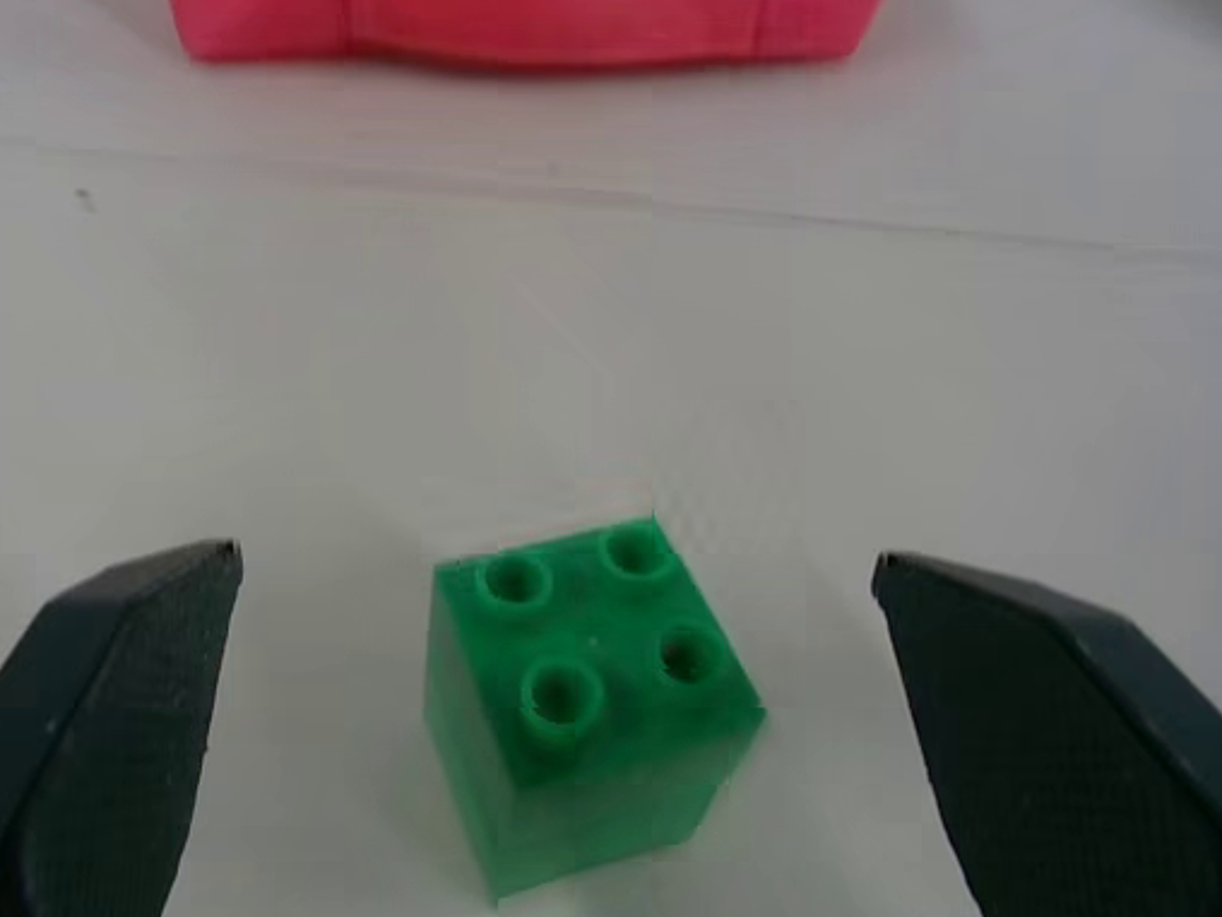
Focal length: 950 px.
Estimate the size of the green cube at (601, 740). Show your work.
Physical size ≈ 4.2 cm
Endpoints: (542, 545), (637, 854)
Size in pixels = √((637 - 542)² + (854 - 545)²) = 323 px
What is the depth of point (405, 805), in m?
0.128
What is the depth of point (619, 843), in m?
0.121
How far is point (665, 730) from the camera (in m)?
0.103
